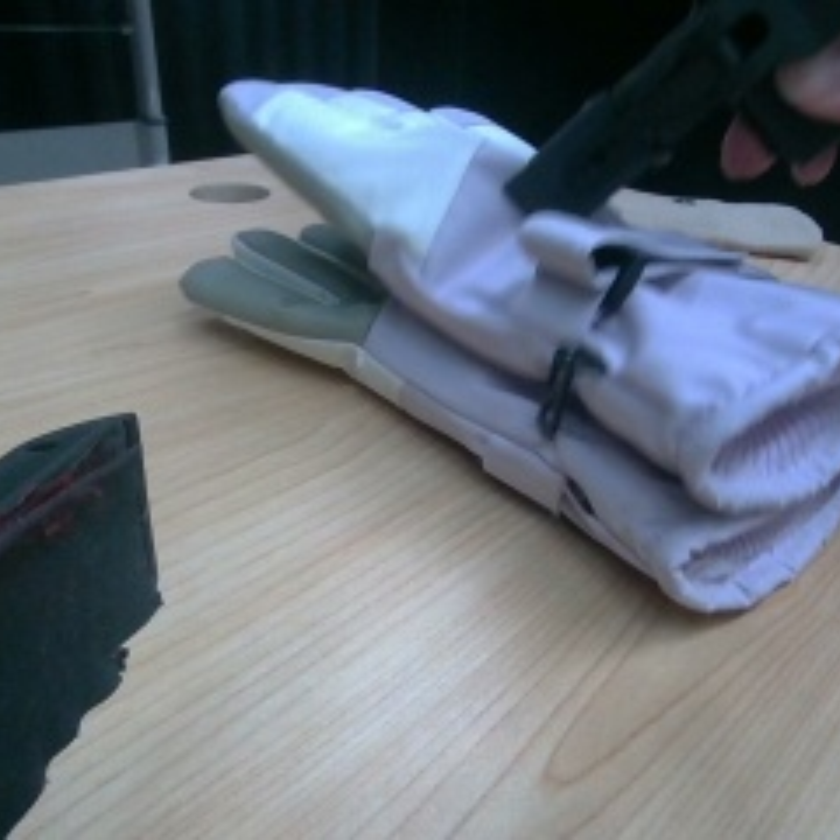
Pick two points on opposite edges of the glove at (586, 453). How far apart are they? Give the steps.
Actual span: about 23.4 cm
Opposite edges: (188, 276), (815, 555)
Span in pixels = sqrt((815 - 188)^2 + (555 - 276)^2) = 686 px
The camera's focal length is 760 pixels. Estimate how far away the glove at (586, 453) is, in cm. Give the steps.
Distance = focal length * actual span / span in pixels = 760 * 23.4 / 686 = 25.9 cm
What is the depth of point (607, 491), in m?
0.190
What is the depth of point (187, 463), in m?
0.225
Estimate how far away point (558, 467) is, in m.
0.204
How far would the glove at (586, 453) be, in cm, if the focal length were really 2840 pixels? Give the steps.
Distance = focal length * actual span / span in pixels = 2840 * 23.4 / 686 = 96.9 cm
